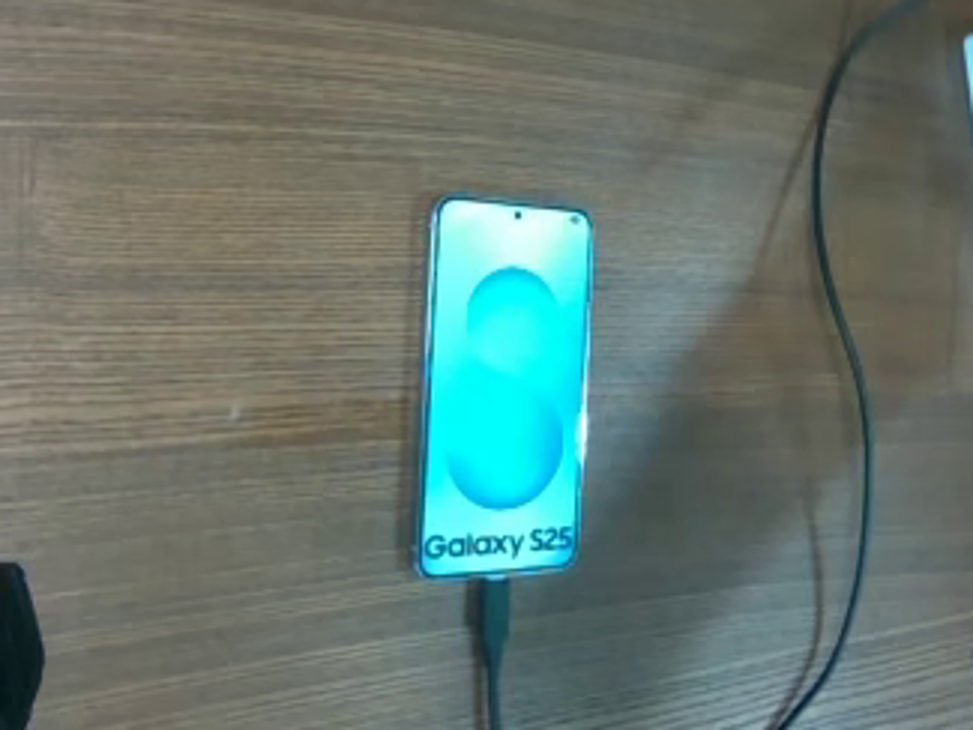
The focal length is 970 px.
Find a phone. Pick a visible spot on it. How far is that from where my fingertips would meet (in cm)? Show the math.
Where the fingertips would meet: pixel (507, 614), depth: about 9.5 cm
Phone: pixel (510, 252), depth: about 38.3 cm
Forward = object depth - fingertip depth = 38.3 - 9.5 = 28.8 cm
Right of the fingertips: about -0.2 cm
Down from the fingertips: about -4.1 cm
Straight-line distance = sqrt(forward^2 + right^2 + down^2) = sqrt(28.8^2 + (-0.2)^2 + (-4.1)^2) = 29.1 cm
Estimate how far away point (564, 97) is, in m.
0.406
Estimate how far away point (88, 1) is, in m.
0.321
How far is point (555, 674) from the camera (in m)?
0.400
